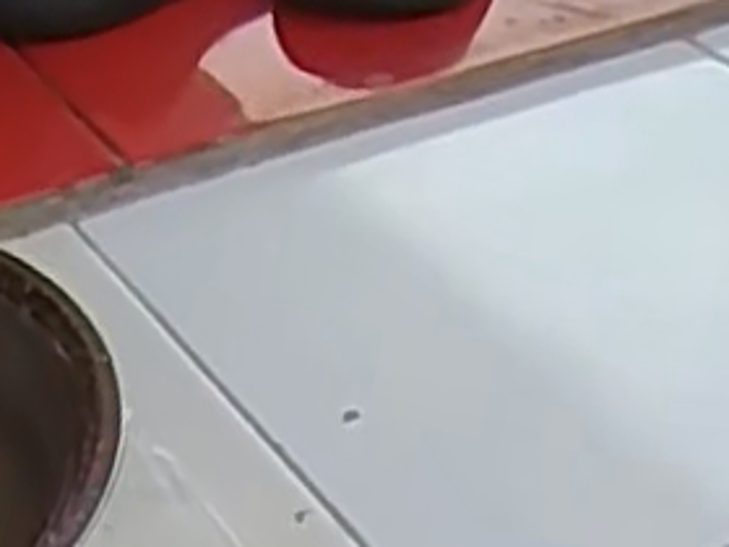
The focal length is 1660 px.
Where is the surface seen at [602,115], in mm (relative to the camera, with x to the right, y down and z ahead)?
(140, -93, 997)

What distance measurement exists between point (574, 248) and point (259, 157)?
0.914 feet

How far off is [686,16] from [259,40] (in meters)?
0.252

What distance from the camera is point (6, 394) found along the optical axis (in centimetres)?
63.8

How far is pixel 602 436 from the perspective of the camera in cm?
114.5

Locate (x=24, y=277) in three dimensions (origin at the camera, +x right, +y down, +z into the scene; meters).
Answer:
(-0.129, 0.001, 0.620)

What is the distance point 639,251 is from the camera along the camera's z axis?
1080mm

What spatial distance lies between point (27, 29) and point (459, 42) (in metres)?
0.247

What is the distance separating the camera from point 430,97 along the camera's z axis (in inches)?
35.72

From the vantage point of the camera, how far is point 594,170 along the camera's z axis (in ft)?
3.344

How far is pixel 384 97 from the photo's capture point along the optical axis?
905 millimetres

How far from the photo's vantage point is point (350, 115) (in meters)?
0.896

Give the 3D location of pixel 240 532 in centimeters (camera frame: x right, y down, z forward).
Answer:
(-4.6, 9.7, 61.9)

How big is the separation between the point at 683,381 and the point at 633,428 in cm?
5.0

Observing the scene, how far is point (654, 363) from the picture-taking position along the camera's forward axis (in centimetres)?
110.6

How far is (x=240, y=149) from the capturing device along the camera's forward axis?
87.1 cm

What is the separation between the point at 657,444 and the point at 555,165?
0.235 m
